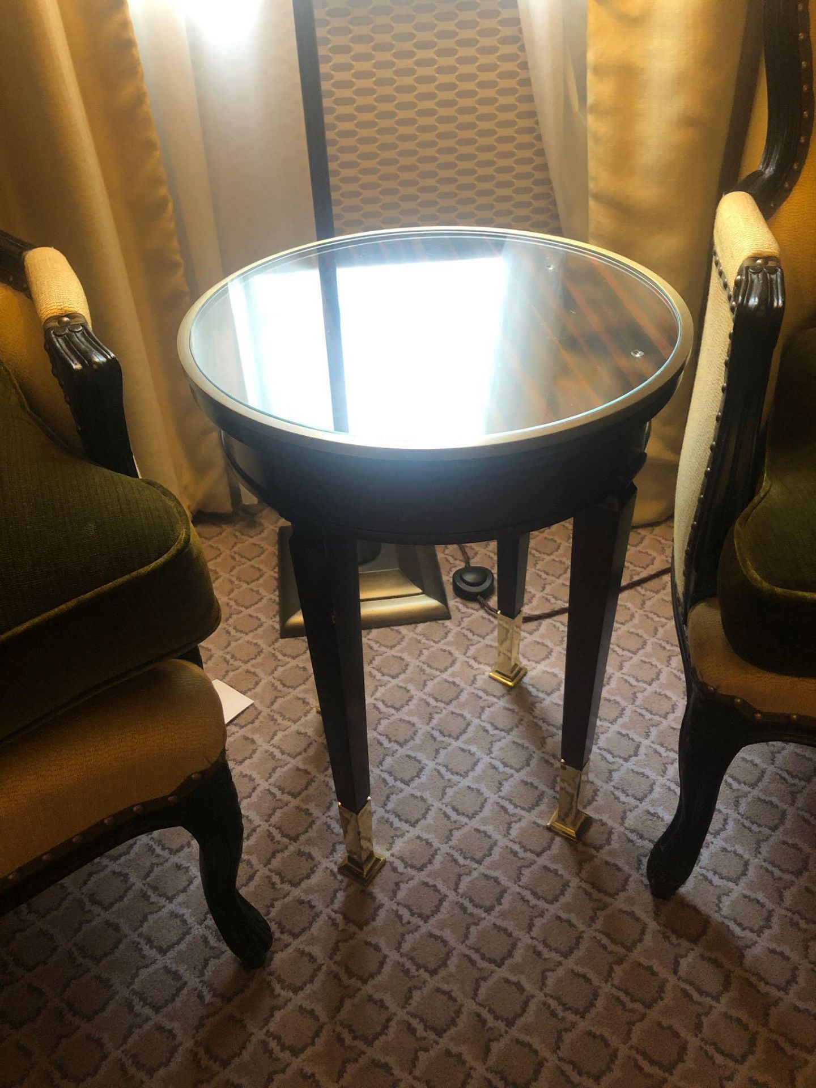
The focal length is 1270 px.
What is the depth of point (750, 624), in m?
1.111
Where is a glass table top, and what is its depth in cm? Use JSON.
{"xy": [436, 338], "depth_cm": 130.9}
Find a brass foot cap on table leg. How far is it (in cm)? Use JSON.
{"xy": [359, 845], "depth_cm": 139.3}
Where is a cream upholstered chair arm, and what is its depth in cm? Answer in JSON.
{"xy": [722, 361], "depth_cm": 122.1}
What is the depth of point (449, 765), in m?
1.549
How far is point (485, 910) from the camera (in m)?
1.381
